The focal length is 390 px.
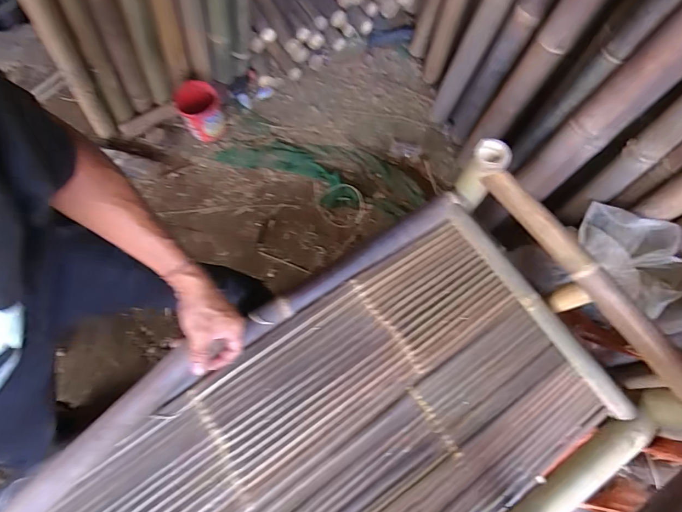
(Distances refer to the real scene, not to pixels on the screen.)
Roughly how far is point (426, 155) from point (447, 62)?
0.333m

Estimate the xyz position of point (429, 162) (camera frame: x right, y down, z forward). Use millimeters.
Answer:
(319, -337, 1395)

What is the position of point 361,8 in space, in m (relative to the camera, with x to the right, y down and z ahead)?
(0.081, -0.975, 1.524)

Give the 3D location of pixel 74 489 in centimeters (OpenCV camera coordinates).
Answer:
(-52.4, 46.0, 76.3)

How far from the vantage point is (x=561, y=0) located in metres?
0.906

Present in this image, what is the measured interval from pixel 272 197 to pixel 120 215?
933mm

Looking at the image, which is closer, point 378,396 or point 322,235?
point 378,396

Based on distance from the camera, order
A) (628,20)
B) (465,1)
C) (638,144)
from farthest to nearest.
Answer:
(465,1) → (638,144) → (628,20)

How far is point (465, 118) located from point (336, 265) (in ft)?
2.469

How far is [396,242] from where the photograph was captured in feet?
3.052

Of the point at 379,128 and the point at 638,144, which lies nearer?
the point at 638,144

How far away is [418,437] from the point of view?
2.603ft

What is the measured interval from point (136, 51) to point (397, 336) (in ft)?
3.927

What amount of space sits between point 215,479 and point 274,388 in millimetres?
202

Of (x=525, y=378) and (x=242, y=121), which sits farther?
(x=242, y=121)

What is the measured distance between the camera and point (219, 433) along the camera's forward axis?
31.29 inches

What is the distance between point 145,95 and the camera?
1372 mm

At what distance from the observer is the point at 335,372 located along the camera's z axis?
2.742ft

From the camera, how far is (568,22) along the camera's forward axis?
906mm

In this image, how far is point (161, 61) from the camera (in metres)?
1.302

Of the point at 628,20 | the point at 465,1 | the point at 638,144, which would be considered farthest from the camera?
the point at 465,1

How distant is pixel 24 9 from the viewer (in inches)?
39.57

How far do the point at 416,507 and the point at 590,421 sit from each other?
40.4cm
